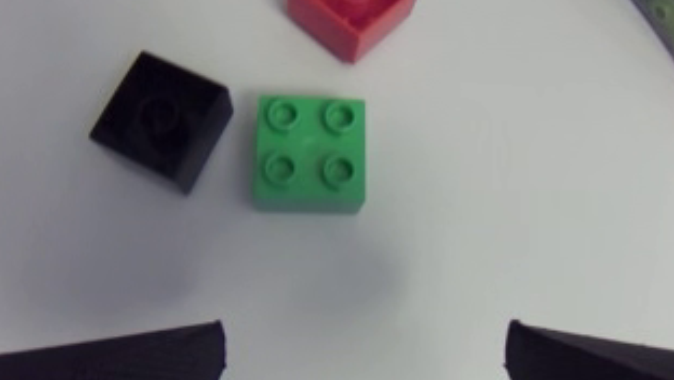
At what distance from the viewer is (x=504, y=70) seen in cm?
17.3

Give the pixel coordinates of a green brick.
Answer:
(309, 150)

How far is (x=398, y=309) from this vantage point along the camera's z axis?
14.9 cm

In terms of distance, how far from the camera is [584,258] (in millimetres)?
159

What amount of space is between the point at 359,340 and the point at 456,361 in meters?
0.03

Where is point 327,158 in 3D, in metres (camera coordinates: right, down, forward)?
(-0.003, -0.009, 0.139)

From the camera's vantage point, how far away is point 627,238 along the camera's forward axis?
162 millimetres

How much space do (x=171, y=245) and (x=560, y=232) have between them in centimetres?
13.1

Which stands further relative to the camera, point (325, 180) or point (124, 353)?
point (325, 180)

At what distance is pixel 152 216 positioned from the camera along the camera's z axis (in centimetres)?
14.9

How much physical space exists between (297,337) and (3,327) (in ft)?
0.34

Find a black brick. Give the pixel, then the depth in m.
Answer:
[158, 119], 0.136 m

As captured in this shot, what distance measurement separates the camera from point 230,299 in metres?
0.14

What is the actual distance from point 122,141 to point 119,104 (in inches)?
0.50

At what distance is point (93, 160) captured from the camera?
151 millimetres

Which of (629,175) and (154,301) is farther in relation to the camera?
(629,175)

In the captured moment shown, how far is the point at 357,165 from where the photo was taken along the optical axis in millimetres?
136

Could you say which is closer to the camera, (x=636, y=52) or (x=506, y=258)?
(x=506, y=258)

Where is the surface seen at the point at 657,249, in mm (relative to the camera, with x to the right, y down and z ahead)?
(125, 23, 162)
